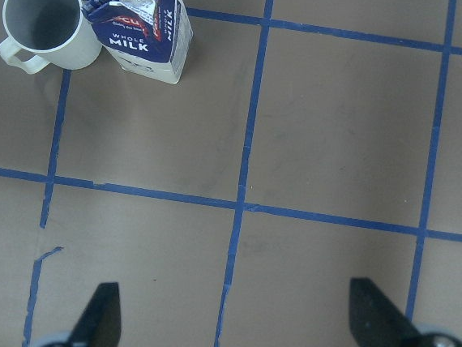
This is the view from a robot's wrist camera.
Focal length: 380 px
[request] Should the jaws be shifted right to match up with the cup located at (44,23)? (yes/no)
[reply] no
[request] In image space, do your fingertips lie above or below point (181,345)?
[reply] above
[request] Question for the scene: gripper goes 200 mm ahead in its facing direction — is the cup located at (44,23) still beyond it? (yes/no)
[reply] yes
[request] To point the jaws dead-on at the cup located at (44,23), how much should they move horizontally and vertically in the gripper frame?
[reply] left: 208 mm / up: 182 mm
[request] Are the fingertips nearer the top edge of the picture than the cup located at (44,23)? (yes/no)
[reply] no
